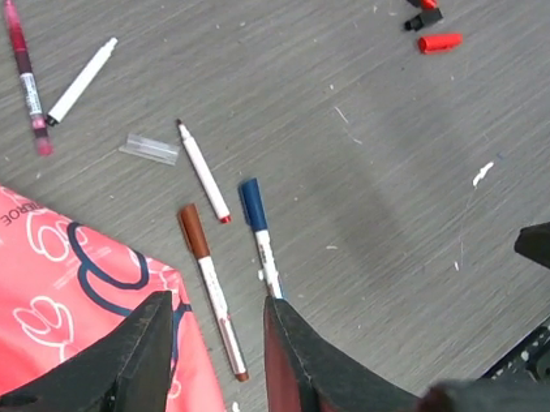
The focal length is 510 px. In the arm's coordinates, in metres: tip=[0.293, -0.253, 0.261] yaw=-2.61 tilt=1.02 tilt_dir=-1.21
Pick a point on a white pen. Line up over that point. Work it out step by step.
White pen: at (87, 73)
Spot straight below the gripper: (135, 302)
Gap right in the image ≈ -0.041 m
Gap up in the image ≈ 0.167 m
Image right, in the arm's axes = (cos(yaw), sin(yaw)) = (cos(-2.61), sin(-2.61)) = (-0.862, -0.507)
Image up, in the arm's axes = (-sin(yaw), cos(yaw)) = (0.507, -0.862)
Move = gap right × image right + gap up × image up = -0.041 × (-0.862, -0.507) + 0.167 × (0.507, -0.862) = (0.120, -0.123) m
Target = tip + move = (0.293, -0.253) + (0.120, -0.123) = (0.413, -0.376) m
Length of the move = √(0.120² + (-0.123)²) = 0.172 m
Lined up already (within 0.02 m)? 0.172 ≥ 0.02, so no
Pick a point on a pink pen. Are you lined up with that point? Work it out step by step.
Pink pen: at (16, 30)
Spot straight below the gripper: (135, 302)
Gap right in the image ≈ -0.092 m
Gap up in the image ≈ 0.193 m
Image right, in the arm's axes = (cos(yaw), sin(yaw)) = (cos(-2.61), sin(-2.61)) = (-0.862, -0.507)
Image up, in the arm's axes = (-sin(yaw), cos(yaw)) = (0.507, -0.862)
Move = gap right × image right + gap up × image up = -0.092 × (-0.862, -0.507) + 0.193 × (0.507, -0.862) = (0.177, -0.120) m
Target = tip + move = (0.293, -0.253) + (0.177, -0.120) = (0.470, -0.373) m
Length of the move = √(0.177² + (-0.120)²) = 0.214 m
Lined up (within 0.02 m)? 0.214 ≥ 0.02, so no
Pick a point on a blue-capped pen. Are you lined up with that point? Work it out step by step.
Blue-capped pen: at (250, 191)
Spot straight below the gripper: (135, 302)
Gap right in the image ≈ 0.085 m
Gap up in the image ≈ 0.088 m
Image right, in the arm's axes = (cos(yaw), sin(yaw)) = (cos(-2.61), sin(-2.61)) = (-0.862, -0.507)
Image up, in the arm's axes = (-sin(yaw), cos(yaw)) = (0.507, -0.862)
Move = gap right × image right + gap up × image up = 0.085 × (-0.862, -0.507) + 0.088 × (0.507, -0.862) = (-0.029, -0.119) m
Target = tip + move = (0.293, -0.253) + (-0.029, -0.119) = (0.264, -0.372) m
Length of the move = √((-0.029)² + (-0.119)²) = 0.122 m
Lined up (within 0.02 m)? 0.122 ≥ 0.02, so no
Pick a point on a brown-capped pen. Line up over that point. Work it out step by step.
Brown-capped pen: at (189, 217)
Spot straight below the gripper: (135, 302)
Gap right in the image ≈ 0.038 m
Gap up in the image ≈ 0.064 m
Image right, in the arm's axes = (cos(yaw), sin(yaw)) = (cos(-2.61), sin(-2.61)) = (-0.862, -0.507)
Image up, in the arm's axes = (-sin(yaw), cos(yaw)) = (0.507, -0.862)
Move = gap right × image right + gap up × image up = 0.038 × (-0.862, -0.507) + 0.064 × (0.507, -0.862) = (0.000, -0.074) m
Target = tip + move = (0.293, -0.253) + (0.000, -0.074) = (0.293, -0.327) m
Length of the move = √(0.000² + (-0.074)²) = 0.074 m
Lined up already (within 0.02 m)? 0.074 ≥ 0.02, so no
